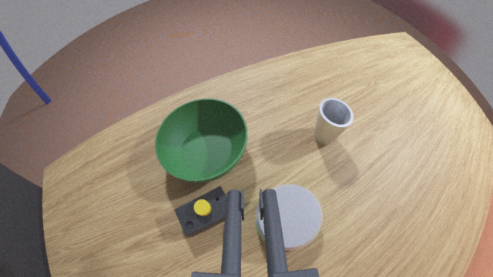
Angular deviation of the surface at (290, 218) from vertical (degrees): 90
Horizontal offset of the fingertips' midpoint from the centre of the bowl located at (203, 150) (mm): 131
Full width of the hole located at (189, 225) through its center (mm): 11
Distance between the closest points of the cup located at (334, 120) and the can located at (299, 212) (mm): 88
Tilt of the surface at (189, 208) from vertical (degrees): 90
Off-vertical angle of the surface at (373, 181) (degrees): 90
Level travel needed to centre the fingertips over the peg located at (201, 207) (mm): 62
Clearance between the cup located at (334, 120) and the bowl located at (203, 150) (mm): 104
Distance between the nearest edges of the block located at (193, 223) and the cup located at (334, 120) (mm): 164
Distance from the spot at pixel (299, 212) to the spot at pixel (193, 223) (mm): 131
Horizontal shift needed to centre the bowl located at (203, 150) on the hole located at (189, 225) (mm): 122
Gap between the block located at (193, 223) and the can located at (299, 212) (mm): 25
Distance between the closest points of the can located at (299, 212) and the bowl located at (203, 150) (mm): 53
